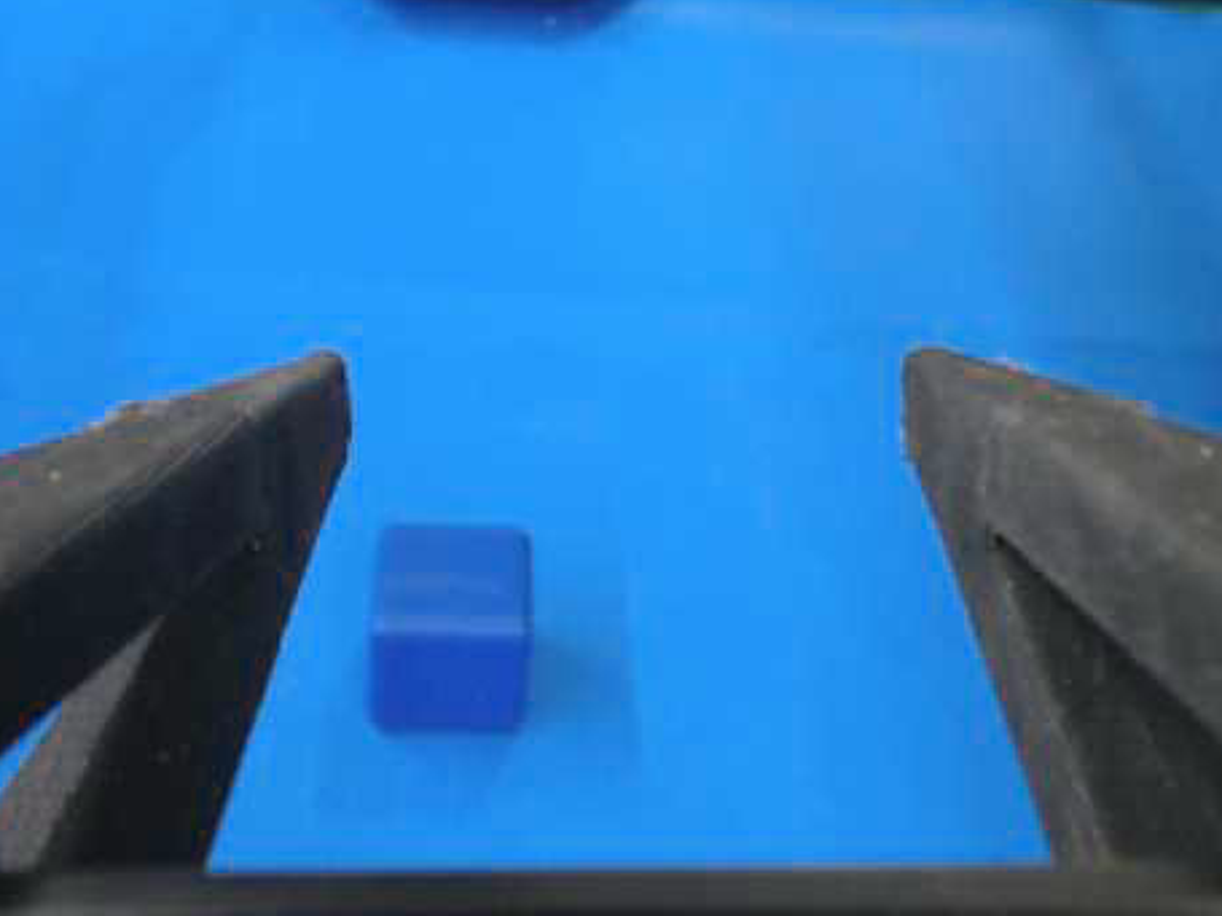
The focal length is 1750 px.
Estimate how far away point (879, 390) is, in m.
0.557
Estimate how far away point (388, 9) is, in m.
0.697
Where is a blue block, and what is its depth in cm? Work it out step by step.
Position in the image: (452, 629)
Edges: (451, 527), (451, 731)
Apparent size = 731 - 527 = 204 px
Physical size ≈ 5.0 cm
Depth = focal length × physical size / apparent size = 1750 × 5.0 / 204 = 42.9 cm
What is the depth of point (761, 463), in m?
0.525
